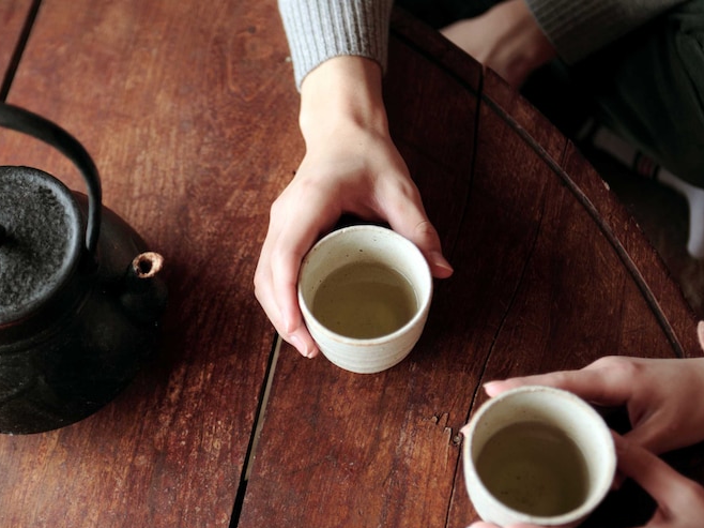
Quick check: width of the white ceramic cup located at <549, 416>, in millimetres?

Just about 74 mm.

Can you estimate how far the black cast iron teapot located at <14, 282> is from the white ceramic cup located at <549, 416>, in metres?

About 0.28 m, straight-line.

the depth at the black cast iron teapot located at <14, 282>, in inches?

Its depth is about 20 in.

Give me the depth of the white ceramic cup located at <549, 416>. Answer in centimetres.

Maybe 50 cm.

